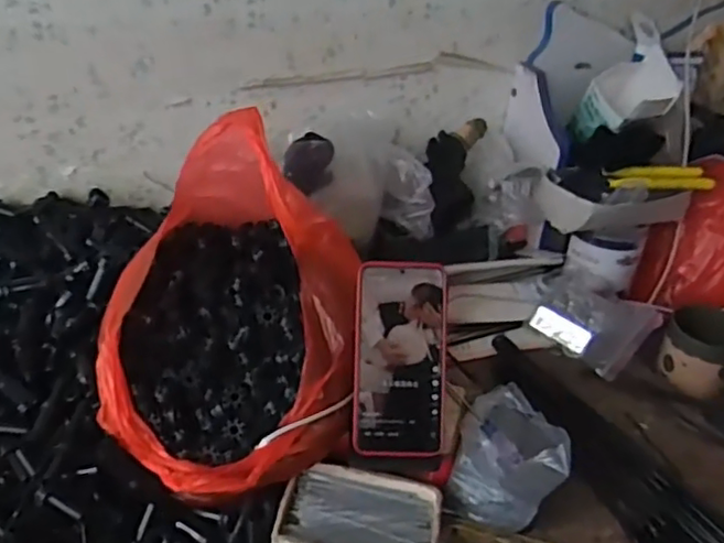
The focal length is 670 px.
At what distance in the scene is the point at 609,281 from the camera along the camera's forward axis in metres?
0.875

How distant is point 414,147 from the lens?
0.930 metres

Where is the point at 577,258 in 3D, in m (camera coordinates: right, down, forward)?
(0.288, -0.018, 0.891)

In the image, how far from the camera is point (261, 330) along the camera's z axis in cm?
58.6

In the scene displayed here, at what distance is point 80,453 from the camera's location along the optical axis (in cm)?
52.0

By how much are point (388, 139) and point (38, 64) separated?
434mm

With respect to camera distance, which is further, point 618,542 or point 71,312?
point 71,312

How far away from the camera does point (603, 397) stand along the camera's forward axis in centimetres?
72.2

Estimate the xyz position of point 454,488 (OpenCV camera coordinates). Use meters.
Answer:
(0.081, 0.191, 0.587)

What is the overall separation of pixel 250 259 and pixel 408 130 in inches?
14.81

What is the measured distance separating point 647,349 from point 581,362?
0.324 feet

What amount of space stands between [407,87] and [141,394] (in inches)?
21.24

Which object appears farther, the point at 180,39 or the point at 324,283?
the point at 180,39

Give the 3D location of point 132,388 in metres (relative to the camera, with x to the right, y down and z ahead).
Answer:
(-0.187, 0.095, 0.545)

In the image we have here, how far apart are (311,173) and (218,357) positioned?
0.262 m

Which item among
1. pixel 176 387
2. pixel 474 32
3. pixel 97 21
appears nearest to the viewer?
pixel 176 387

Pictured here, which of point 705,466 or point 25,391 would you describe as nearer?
point 25,391

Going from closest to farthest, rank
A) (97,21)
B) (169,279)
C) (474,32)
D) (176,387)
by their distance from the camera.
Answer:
(176,387)
(169,279)
(97,21)
(474,32)

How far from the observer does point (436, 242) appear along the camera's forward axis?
33.28 inches

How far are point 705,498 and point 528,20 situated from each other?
616 millimetres

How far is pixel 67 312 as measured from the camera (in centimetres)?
64.8

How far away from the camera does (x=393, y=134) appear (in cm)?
91.3

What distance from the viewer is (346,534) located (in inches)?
21.38
